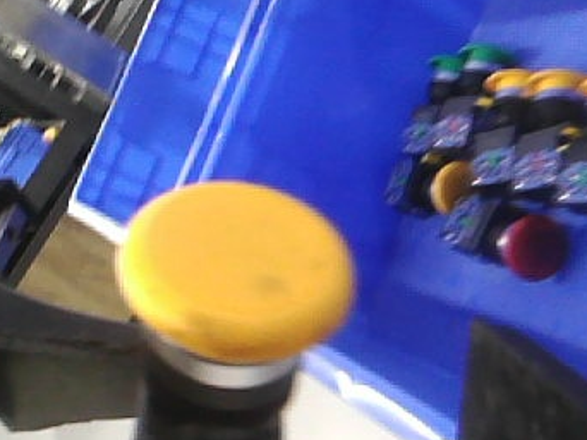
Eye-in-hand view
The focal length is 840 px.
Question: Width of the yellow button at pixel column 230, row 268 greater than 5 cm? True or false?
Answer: false

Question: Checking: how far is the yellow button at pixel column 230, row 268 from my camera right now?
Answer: roughly 12.6 cm

